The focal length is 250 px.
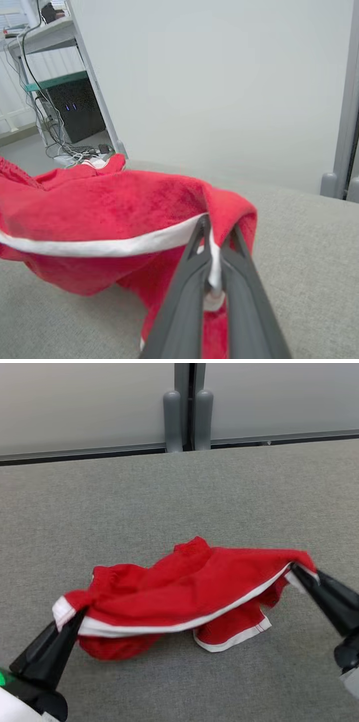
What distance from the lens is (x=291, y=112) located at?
24.52 inches

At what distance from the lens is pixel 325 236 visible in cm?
28.1

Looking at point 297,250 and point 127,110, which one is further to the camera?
point 127,110

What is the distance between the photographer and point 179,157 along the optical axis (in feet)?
3.376

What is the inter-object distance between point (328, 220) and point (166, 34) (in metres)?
0.721

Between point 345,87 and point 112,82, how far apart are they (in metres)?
0.877

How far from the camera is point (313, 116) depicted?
58.8cm

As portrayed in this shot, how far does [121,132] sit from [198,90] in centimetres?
54.5

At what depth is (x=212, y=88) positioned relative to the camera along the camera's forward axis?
753 millimetres

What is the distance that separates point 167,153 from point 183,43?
450 millimetres

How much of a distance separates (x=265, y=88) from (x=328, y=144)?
8.77 inches

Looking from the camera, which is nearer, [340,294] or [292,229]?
[340,294]

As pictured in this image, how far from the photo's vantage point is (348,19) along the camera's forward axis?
0.449 meters

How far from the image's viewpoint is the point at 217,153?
2.863ft

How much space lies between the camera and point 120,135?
1235mm

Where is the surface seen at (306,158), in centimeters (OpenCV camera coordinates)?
(35.4, -5.9, 66.0)

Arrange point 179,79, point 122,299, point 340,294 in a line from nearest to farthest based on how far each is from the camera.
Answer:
point 340,294 → point 122,299 → point 179,79

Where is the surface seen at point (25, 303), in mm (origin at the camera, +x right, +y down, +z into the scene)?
(-173, 140, 294)

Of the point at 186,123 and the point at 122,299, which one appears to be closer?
the point at 122,299

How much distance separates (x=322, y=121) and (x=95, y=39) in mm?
894

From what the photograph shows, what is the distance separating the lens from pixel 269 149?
723mm

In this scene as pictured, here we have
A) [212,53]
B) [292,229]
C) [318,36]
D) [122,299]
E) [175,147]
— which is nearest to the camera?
[122,299]

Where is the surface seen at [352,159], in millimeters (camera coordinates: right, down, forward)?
(443, -52, 585)
